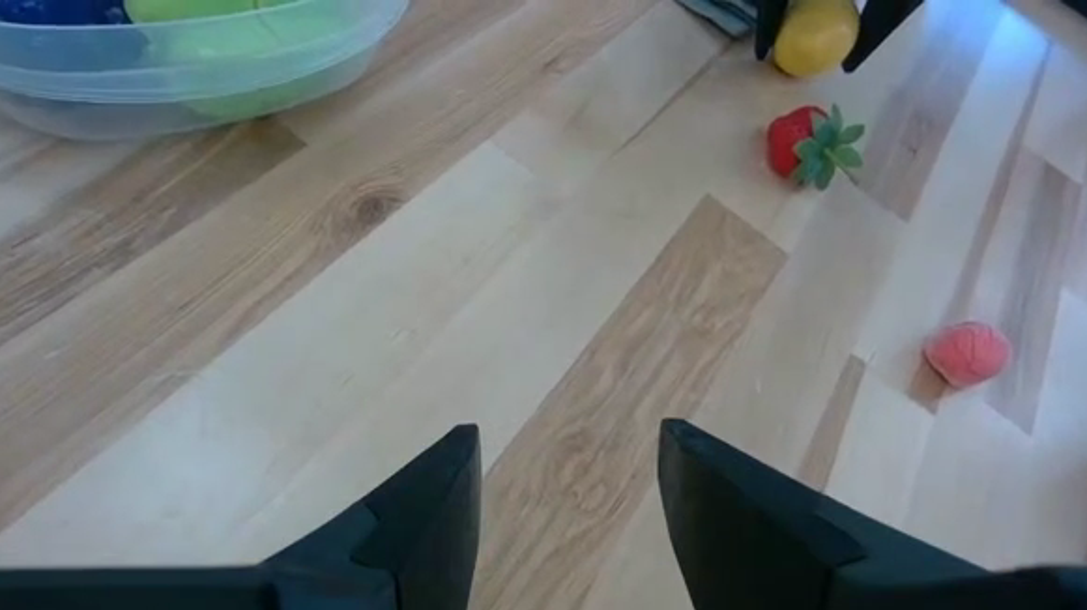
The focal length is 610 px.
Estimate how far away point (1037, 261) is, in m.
0.323
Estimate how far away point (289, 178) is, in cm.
22.3
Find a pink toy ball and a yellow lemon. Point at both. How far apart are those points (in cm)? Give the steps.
Pink toy ball: at (968, 348), depth ~ 25.4 cm
Yellow lemon: at (818, 30), depth ~ 30.1 cm
Offset across the image ~ 16.4 cm
Depth offset = 30.1 - 25.4 = 4.7 cm
Straight-line distance = sqrt(offset across the image**2 + depth offset**2) = sqrt(16.4**2 + 4.7**2) = 17.1 cm
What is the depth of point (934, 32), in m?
0.408
